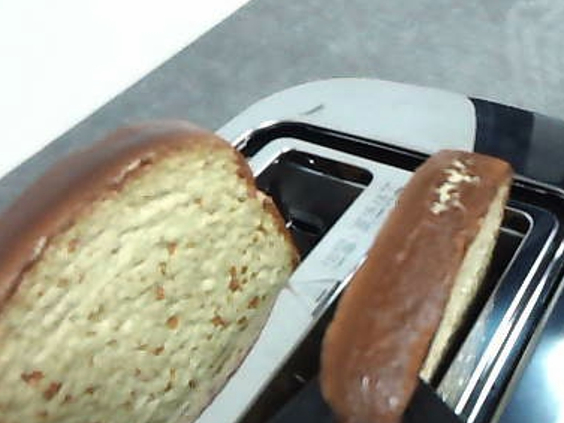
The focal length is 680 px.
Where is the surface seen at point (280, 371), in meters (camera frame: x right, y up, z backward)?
(0.000, -0.041, -0.174)

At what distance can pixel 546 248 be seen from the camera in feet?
0.592

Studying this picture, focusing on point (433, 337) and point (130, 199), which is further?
point (130, 199)

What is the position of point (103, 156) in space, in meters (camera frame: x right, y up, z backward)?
(-0.042, 0.013, -0.172)

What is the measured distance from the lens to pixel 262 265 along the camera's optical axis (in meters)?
0.206

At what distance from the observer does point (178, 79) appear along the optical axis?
675 millimetres

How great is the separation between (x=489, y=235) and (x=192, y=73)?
573 millimetres

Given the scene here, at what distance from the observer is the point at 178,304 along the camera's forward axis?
18.4 centimetres

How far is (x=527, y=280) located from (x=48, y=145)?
53.5 cm

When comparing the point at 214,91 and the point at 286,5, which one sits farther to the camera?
the point at 286,5

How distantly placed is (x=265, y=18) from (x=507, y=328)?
24.89 inches

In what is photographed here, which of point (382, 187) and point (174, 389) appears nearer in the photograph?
point (174, 389)

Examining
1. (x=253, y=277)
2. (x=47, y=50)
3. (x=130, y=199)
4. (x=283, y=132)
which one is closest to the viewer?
(x=130, y=199)

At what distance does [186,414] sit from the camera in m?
0.172

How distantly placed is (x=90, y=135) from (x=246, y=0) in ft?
0.860

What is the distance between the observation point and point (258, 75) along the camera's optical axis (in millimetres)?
656

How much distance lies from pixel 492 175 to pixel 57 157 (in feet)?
1.776

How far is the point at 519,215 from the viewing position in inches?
7.62

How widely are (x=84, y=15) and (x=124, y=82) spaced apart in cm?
7.5

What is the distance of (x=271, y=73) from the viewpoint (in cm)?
65.4

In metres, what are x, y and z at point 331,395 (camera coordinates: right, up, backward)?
(0.008, -0.030, -0.109)

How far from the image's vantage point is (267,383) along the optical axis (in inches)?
6.73

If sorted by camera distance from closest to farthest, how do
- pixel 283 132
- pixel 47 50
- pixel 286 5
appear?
pixel 283 132 < pixel 47 50 < pixel 286 5
